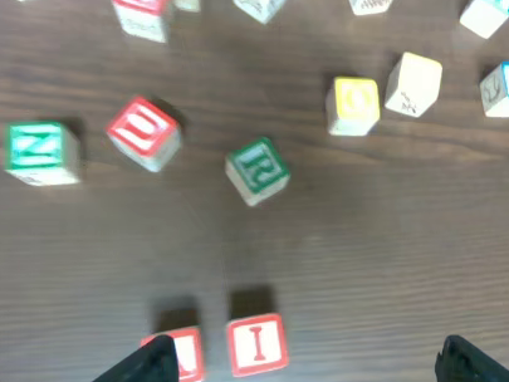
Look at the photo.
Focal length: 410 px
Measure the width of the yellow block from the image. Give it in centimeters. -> 3.8 cm
